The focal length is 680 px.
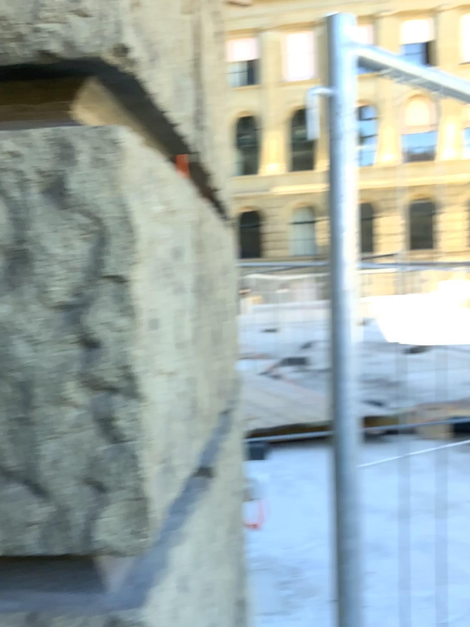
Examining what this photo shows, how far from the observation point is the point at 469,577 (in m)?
3.85

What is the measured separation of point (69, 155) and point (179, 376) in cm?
37

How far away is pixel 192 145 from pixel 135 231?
0.55 meters

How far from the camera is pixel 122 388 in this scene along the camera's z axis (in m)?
0.70

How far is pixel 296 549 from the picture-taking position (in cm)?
434

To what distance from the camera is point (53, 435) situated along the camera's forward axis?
706mm

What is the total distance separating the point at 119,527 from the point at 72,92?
48 centimetres

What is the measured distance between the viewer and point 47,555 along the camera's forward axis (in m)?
0.76

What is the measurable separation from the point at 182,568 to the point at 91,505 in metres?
0.27

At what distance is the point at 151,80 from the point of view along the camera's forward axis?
2.83 ft

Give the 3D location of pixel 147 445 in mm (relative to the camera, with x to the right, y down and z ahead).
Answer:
(-93, 141, 725)

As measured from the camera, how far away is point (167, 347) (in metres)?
0.85

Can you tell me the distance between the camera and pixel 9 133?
0.70 m

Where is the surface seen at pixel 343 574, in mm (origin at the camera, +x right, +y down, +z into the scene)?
(165, 397, 1025)

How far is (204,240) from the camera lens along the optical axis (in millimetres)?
1344

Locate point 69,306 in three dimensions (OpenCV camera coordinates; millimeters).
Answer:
(-169, -7, 695)

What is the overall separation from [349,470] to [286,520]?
4.05 meters
